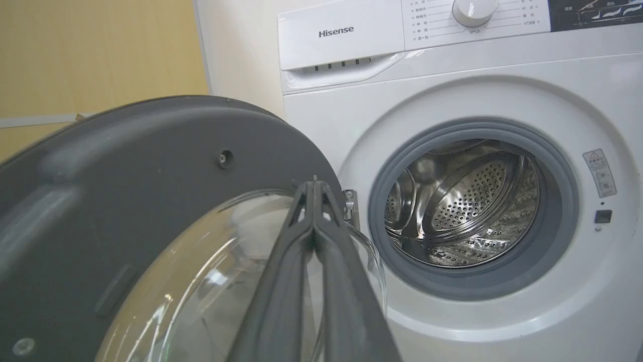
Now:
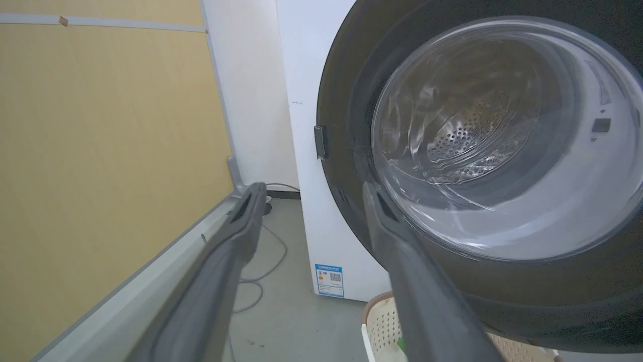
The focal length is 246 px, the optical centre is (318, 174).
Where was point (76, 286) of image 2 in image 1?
out of view
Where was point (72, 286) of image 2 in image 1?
out of view
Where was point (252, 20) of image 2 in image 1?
[256, 95]
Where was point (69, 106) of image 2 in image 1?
hidden
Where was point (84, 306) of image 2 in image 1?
out of view
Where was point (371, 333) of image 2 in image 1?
out of view
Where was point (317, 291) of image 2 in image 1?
out of view
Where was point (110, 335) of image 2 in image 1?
out of view
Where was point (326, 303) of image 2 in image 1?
out of view
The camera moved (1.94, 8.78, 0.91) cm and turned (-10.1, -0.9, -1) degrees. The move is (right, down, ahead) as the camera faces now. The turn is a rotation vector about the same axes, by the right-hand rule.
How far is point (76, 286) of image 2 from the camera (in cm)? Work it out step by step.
Match in image 1: out of view, so can't triangulate
Estimated depth ≈ 60.9 cm
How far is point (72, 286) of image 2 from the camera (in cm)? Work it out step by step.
Match in image 1: out of view, so can't triangulate
Estimated depth ≈ 60.2 cm
